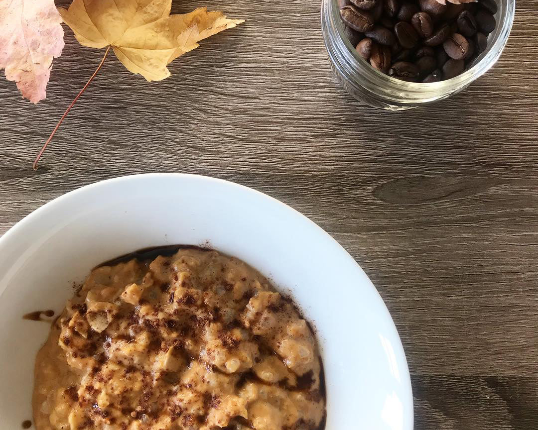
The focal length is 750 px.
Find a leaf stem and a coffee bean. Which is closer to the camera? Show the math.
Leaf stem: pixel (67, 112), depth: about 27.3 cm
Coffee bean: pixel (356, 18), depth: about 24.8 cm
Compare the depths: 24.8 < 27.3
Closer to the camera: coffee bean
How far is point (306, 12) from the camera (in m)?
0.275
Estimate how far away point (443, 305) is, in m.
0.279
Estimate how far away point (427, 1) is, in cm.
24.9
